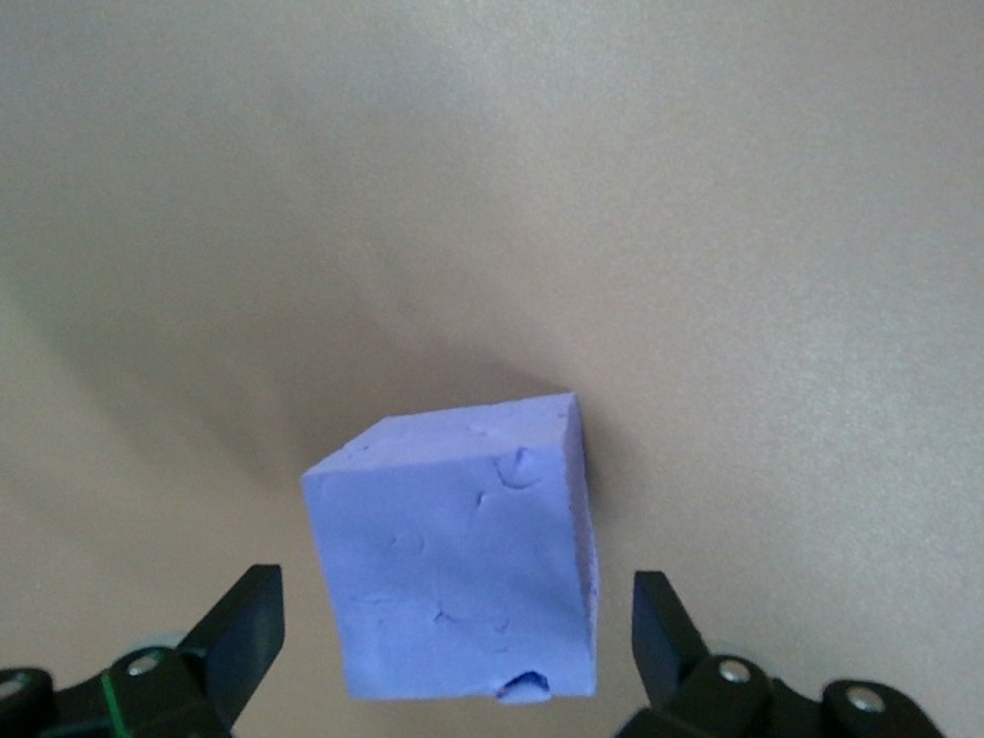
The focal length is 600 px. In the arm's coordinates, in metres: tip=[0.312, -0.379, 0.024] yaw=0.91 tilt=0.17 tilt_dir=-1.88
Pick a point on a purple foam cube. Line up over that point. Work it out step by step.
Purple foam cube: pixel (454, 558)
Spot straight below the gripper: (459, 600)
Gap right in the image ≈ 0.005 m
Gap up in the image ≈ 0.025 m
Image right, in the arm's axes = (cos(yaw), sin(yaw)) = (cos(0.91), sin(0.91)) = (0.614, 0.790)
Image up, in the arm's axes = (-sin(yaw), cos(yaw)) = (-0.790, 0.614)
Move = gap right · image right + gap up · image up = 0.005 · (0.614, 0.790) + 0.025 · (-0.790, 0.614) = (-0.017, 0.019) m
New position = tip + move = (0.312, -0.379) + (-0.017, 0.019) = (0.295, -0.360) m
Distance to move = √((-0.017)² + 0.019²) = 0.025 m
Lined up to begin with (within 0.02 m)? 0.025 ≥ 0.02, so no
